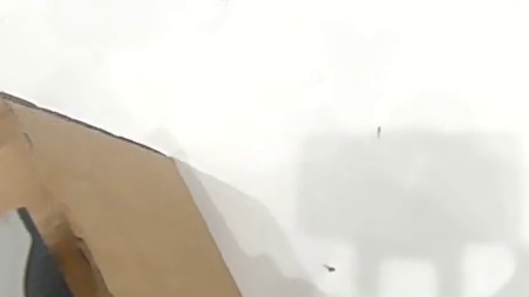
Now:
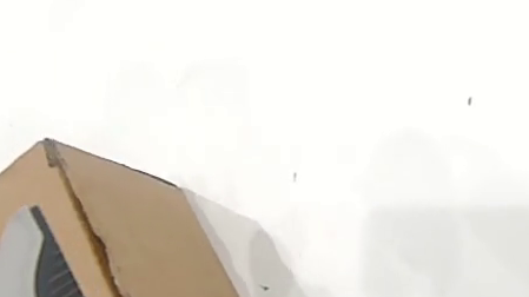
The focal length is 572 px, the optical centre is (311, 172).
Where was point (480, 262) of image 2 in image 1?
out of view
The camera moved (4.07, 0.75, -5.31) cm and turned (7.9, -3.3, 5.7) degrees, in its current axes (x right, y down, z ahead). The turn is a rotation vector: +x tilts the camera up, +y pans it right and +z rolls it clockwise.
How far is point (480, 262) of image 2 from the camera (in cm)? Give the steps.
In image 1: out of view, so can't triangulate
Depth by eye ≈ 20.7 cm
